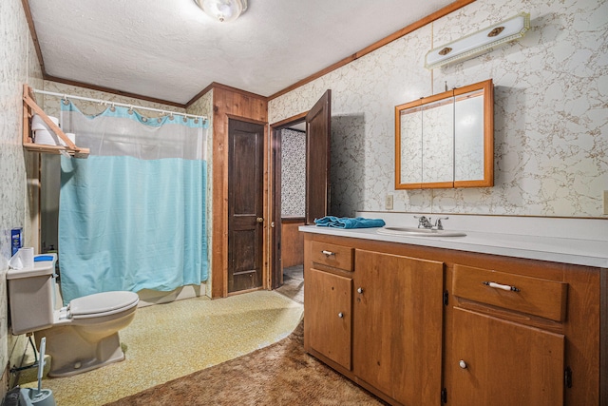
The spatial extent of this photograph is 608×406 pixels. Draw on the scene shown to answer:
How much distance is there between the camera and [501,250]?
108cm

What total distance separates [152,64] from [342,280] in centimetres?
268

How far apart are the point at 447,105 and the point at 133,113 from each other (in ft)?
9.45

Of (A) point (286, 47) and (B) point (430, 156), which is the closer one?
(B) point (430, 156)

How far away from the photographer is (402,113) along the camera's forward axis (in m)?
2.08

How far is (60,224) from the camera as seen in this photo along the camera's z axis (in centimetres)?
247

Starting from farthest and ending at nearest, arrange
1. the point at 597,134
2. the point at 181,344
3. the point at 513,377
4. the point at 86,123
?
the point at 86,123, the point at 181,344, the point at 597,134, the point at 513,377

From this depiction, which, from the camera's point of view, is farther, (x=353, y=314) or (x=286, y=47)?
(x=286, y=47)

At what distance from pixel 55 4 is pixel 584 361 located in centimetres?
334

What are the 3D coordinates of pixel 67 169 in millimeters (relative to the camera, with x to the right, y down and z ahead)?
(-2158, -304, 2529)

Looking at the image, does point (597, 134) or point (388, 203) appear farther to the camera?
point (388, 203)

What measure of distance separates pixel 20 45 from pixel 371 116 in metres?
2.42

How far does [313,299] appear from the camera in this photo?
1.94 m

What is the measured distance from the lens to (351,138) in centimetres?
251

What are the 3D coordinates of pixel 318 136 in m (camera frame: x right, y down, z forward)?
(0.13, -0.59, 2.44)

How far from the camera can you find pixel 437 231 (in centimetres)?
163

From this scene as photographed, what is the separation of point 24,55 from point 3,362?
188 cm

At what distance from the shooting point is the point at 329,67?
8.91ft

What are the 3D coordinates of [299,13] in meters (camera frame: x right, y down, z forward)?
(-0.03, -1.33, 1.95)

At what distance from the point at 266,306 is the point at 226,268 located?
68 centimetres

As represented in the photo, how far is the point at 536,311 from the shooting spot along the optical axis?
39.1 inches

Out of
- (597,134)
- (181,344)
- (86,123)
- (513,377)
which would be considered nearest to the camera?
(513,377)

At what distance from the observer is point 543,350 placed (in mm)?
973
